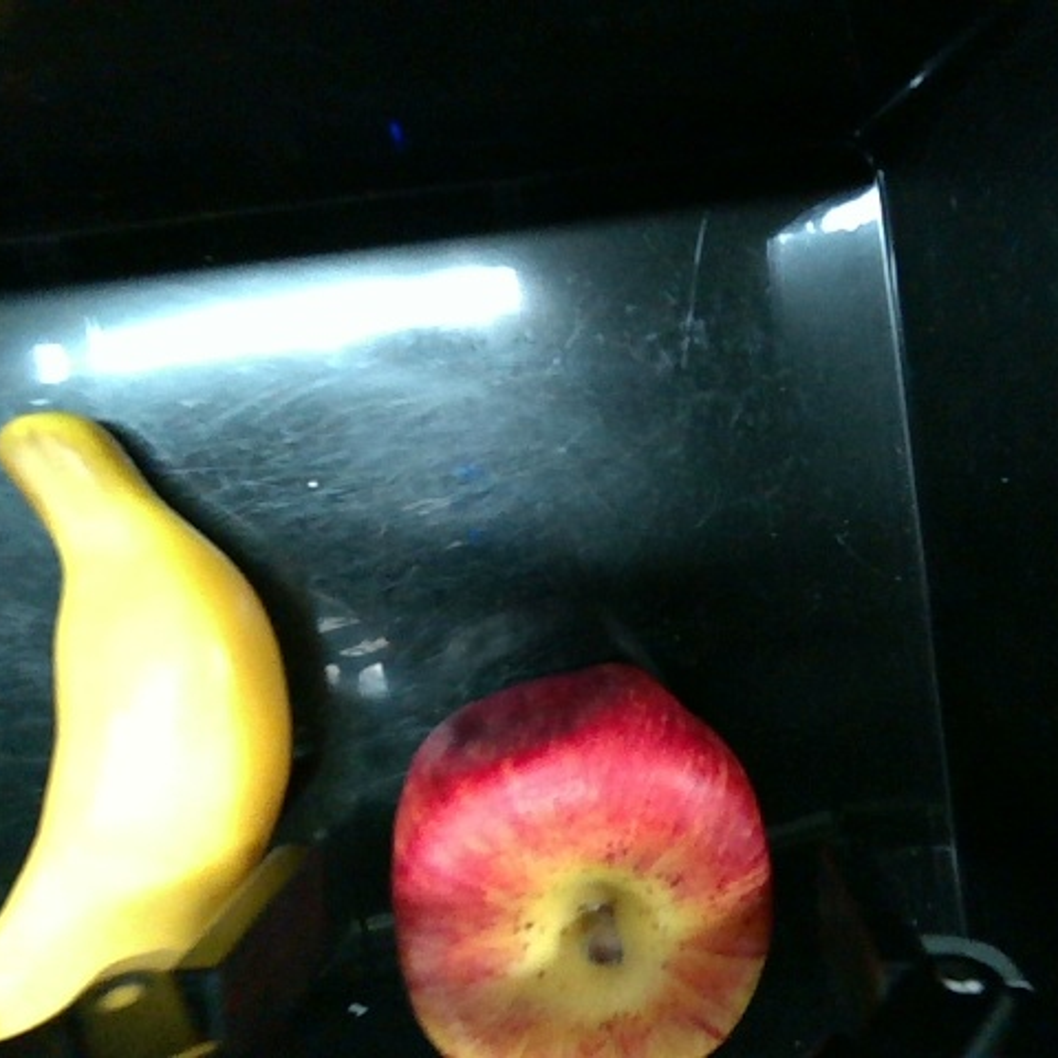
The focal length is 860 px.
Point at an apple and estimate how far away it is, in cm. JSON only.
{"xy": [583, 867], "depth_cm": 13.1}
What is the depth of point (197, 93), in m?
0.127
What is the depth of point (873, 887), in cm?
13.0
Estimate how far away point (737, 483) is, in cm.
19.3
